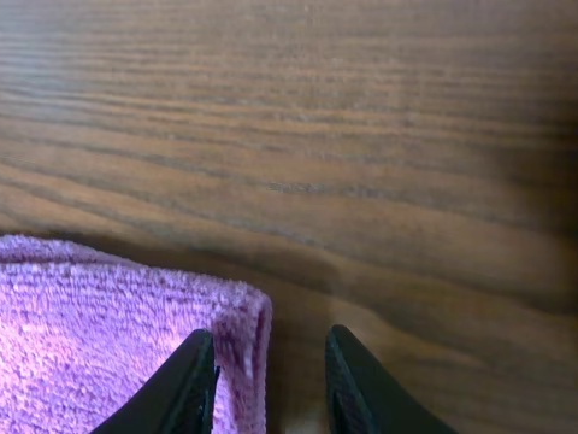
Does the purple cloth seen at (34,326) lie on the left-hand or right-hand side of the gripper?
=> Left.
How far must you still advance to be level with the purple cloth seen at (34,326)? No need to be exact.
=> 3 cm.
